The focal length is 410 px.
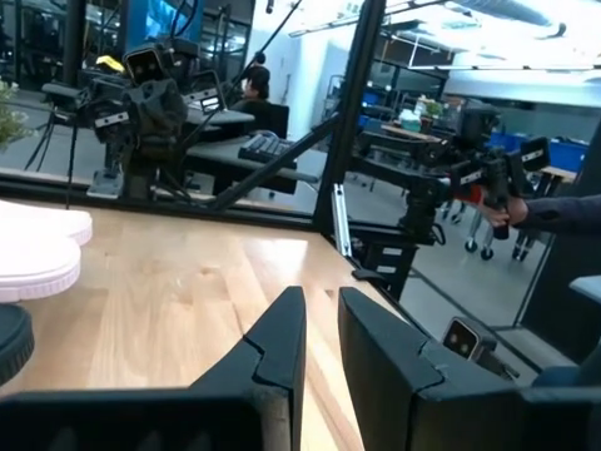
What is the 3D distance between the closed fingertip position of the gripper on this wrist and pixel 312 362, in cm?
31.4

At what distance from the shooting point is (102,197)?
2.300 feet

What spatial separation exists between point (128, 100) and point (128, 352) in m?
0.340

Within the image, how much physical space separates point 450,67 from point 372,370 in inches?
231.45

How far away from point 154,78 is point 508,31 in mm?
5520

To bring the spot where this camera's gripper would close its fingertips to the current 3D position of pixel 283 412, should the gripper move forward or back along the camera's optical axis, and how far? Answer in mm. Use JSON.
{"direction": "back", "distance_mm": 60}

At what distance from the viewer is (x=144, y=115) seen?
1.676 feet

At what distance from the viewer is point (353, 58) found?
785 millimetres

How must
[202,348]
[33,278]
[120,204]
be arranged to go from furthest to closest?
[120,204] > [202,348] > [33,278]

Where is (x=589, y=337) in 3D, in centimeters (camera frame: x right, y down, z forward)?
(171.6, 66.9, 245.9)

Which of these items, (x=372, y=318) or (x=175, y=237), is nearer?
(x=372, y=318)

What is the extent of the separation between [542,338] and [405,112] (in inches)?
133.72

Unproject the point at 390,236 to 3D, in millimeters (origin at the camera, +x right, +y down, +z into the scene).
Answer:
(199, 24, 918)

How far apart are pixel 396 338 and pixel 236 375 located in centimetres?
3.1

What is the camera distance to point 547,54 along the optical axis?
477.3 cm

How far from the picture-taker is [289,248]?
28.61 inches

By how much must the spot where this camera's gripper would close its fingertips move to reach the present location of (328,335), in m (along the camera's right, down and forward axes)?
(0.026, 0.104, 0.351)

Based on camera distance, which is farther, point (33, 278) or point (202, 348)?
point (202, 348)

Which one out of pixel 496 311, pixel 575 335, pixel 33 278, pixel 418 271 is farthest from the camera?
pixel 418 271

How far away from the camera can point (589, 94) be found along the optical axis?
454.1 cm

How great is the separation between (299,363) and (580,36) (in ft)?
19.015

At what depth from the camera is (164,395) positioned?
0.114 ft

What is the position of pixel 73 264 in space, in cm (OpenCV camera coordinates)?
(-19.4, 3.4, 33.5)

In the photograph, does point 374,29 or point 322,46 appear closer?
point 374,29

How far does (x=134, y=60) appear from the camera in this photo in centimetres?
55.0

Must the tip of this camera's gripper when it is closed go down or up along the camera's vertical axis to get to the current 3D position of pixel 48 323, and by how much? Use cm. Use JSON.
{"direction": "down", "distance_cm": 6.9}

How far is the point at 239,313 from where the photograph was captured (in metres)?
0.465
